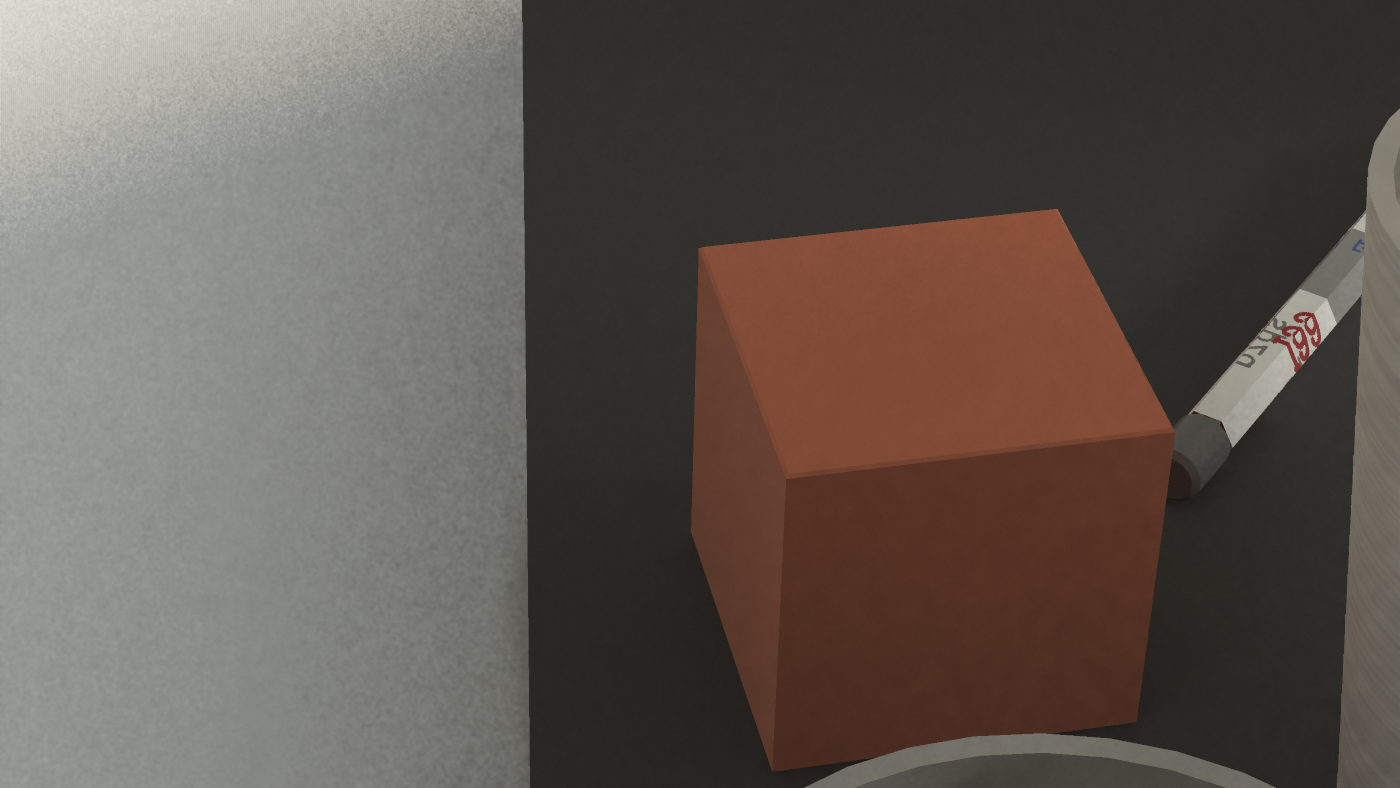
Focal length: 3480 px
**How far from the camera would you say the block located at column 924, row 485 is?**
0.458 meters

**If I'm looking through this camera, how far away is the point at column 321, row 145?**
0.337 meters

**What distance is the point at column 789, row 610 from the camera at?**
0.467 meters

**camera to the point at column 527, row 157 distance pls**
0.606 meters

